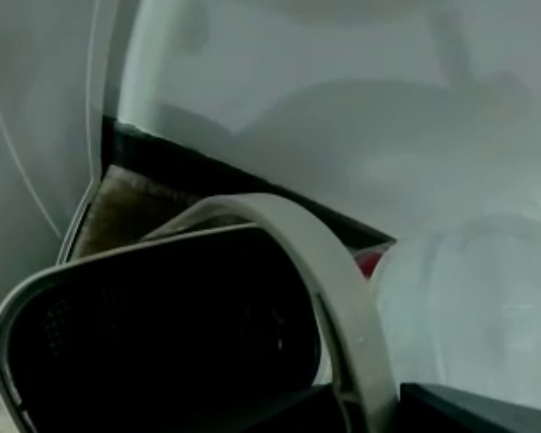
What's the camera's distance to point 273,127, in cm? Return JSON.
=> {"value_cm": 29.3}
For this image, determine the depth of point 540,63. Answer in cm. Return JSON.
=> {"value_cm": 13.0}
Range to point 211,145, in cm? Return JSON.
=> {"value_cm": 33.7}
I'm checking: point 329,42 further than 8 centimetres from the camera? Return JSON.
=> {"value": true}
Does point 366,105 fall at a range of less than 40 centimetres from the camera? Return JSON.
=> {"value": true}
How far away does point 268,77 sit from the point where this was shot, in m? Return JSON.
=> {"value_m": 0.237}
